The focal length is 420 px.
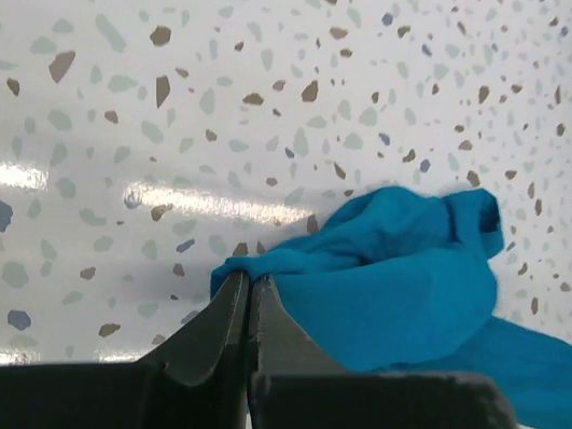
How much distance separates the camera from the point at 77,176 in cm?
30.4

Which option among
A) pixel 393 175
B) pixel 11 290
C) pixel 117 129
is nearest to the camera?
pixel 11 290

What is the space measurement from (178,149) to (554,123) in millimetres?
479

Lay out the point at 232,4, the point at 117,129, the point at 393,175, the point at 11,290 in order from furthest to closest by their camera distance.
the point at 393,175 > the point at 232,4 > the point at 117,129 > the point at 11,290

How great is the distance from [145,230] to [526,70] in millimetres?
490

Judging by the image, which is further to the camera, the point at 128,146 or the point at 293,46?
the point at 293,46

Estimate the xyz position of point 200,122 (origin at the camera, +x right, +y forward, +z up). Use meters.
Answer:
(-0.071, 0.345, 0.076)

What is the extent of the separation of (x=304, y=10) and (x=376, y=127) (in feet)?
0.432

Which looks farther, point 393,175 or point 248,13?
point 393,175

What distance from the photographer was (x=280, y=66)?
379 mm

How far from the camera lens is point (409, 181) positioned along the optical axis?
435mm

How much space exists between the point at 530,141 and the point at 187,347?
0.553 m

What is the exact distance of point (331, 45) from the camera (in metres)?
0.403

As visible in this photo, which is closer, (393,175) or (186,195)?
(186,195)

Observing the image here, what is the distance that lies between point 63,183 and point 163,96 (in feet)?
0.335

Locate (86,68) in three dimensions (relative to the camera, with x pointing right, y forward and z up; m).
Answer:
(-0.151, 0.310, 0.110)

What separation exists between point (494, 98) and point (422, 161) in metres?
0.139

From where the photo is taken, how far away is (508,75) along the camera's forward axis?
0.507m

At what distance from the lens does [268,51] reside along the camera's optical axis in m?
0.374

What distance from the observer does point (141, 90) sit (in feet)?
1.071

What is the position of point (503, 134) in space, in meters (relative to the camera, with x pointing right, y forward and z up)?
(0.257, 0.498, 0.095)

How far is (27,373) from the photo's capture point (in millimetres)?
33

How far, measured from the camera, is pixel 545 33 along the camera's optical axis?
54.1 cm
